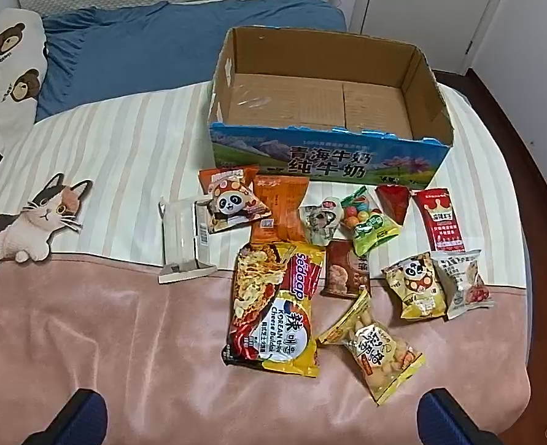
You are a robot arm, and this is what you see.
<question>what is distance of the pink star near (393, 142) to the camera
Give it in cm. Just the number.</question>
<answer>Can't see any pink star.</answer>
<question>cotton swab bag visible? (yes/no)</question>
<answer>No.</answer>
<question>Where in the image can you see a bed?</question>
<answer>(136, 354)</answer>
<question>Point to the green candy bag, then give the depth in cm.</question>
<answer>(366, 225), 53.9 centimeters</answer>
